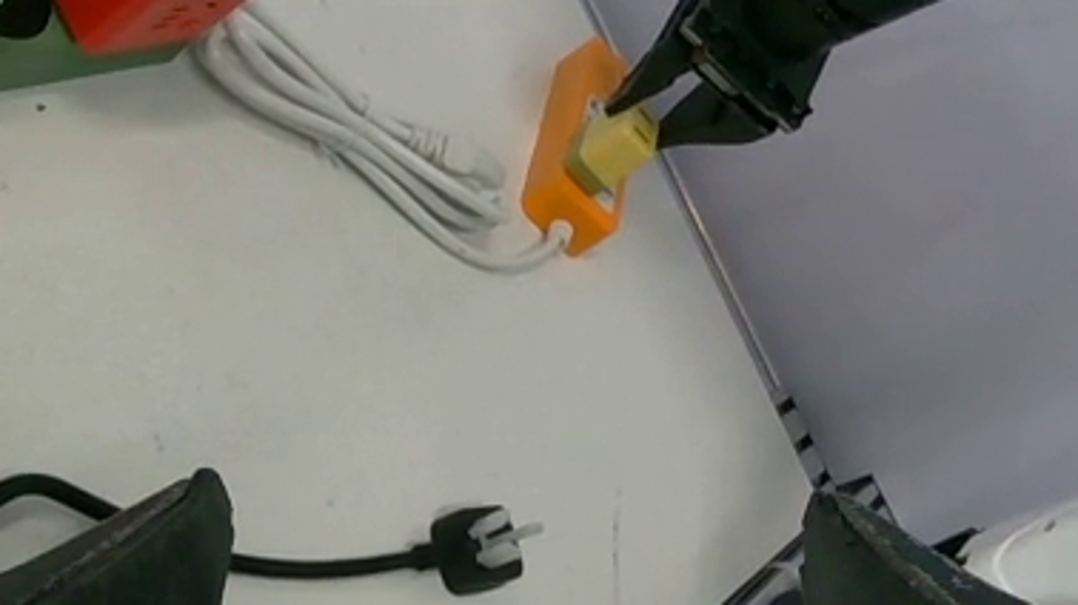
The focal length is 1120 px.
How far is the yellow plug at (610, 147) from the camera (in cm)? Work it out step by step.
Real span ≈ 5.3 cm
Edges: (577, 181), (646, 112)
Apparent span = √((646 - 577)² + (181 - 112)²) = 98 px
Depth = focal length · real span / apparent span = 1120 · 5.3 / 98 = 60.6 cm
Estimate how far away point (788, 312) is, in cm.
84.4
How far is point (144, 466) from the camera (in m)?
0.385
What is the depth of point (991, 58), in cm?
72.6
